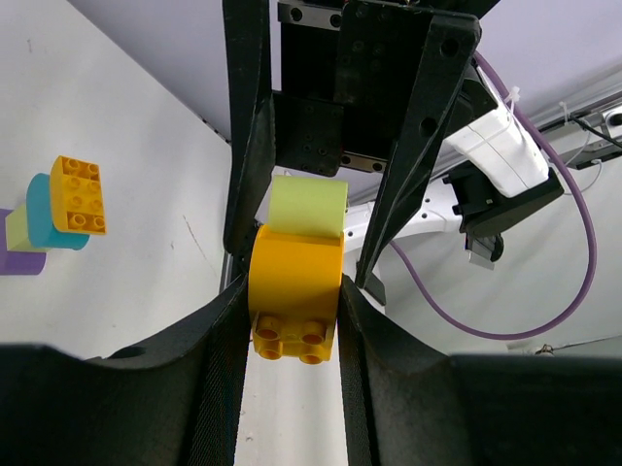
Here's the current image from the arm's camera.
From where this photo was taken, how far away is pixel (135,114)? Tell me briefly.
About 54.0cm.

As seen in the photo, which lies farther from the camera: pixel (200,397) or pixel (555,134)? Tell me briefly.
The more distant is pixel (555,134).

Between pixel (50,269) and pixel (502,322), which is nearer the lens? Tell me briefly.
Should be pixel (50,269).

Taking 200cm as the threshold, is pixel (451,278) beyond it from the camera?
no

